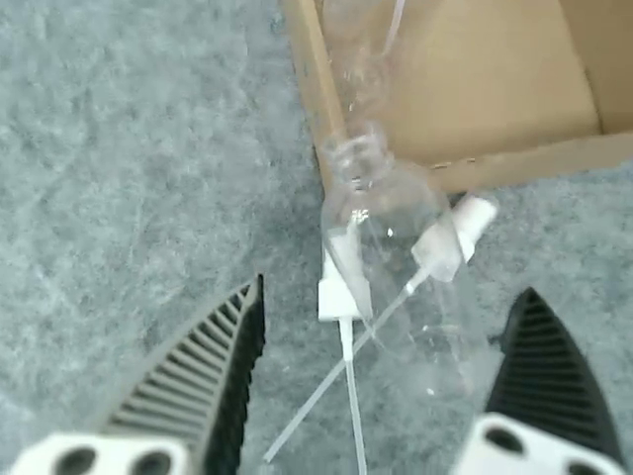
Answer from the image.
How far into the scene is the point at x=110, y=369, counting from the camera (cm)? The point at x=110, y=369 is at a depth of 18.4cm.
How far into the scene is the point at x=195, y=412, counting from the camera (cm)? The point at x=195, y=412 is at a depth of 8.5cm.
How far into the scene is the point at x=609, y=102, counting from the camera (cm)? The point at x=609, y=102 is at a depth of 23.5cm.
